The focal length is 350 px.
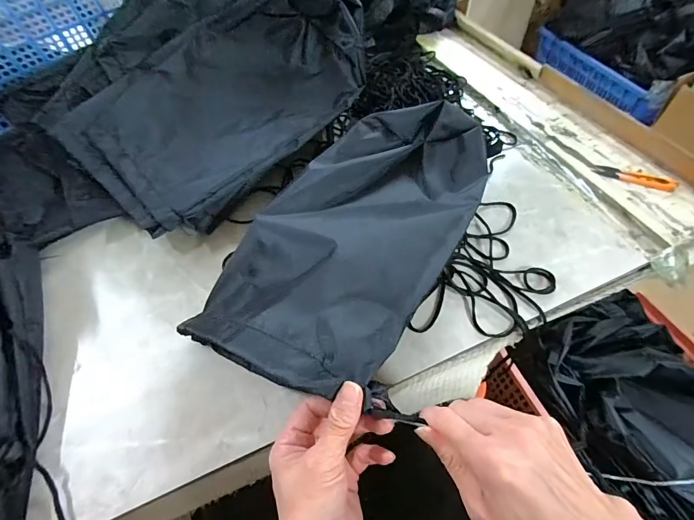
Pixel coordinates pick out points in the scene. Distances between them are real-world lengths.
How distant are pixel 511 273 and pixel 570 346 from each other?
44.6 centimetres

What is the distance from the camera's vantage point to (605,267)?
17.27 inches

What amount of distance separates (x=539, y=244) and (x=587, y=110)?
29.8 cm

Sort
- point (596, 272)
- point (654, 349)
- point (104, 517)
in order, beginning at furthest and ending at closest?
point (654, 349)
point (596, 272)
point (104, 517)

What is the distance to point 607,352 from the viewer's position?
0.74 meters

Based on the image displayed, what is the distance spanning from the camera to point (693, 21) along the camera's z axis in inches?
46.97

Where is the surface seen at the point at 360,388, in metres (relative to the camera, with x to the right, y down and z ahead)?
(0.010, 0.091, 0.249)

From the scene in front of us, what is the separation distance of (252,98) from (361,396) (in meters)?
0.50

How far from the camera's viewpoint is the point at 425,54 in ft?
2.37

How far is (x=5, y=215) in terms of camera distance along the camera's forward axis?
52.3cm

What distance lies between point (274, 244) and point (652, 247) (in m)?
0.47

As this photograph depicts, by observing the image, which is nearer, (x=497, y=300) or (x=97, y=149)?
(x=497, y=300)

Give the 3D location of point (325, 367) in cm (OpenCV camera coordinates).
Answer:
(-1.6, 8.0, 26.1)

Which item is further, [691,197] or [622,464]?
[622,464]

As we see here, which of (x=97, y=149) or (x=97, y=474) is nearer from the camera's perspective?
(x=97, y=474)

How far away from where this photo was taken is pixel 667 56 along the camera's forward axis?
1201mm

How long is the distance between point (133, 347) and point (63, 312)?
11.6cm

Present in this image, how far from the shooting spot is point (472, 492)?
0.733 feet

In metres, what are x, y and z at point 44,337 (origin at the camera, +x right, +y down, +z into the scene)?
(-0.356, 0.092, 0.414)

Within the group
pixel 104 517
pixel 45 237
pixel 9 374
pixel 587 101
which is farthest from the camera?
pixel 587 101

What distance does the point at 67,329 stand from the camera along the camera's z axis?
431 millimetres

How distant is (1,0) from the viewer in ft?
2.21

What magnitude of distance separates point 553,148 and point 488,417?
472 mm
